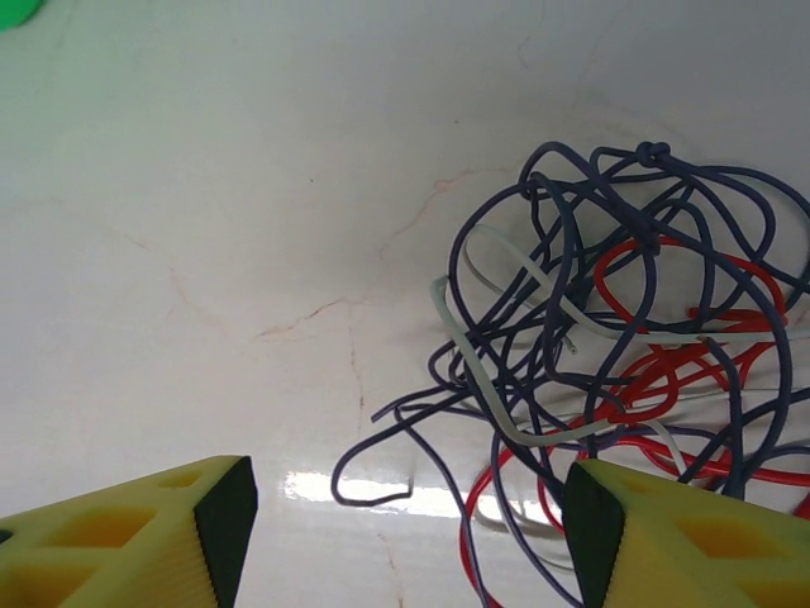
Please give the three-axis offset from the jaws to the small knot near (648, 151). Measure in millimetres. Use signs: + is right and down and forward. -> 64, -49, 68
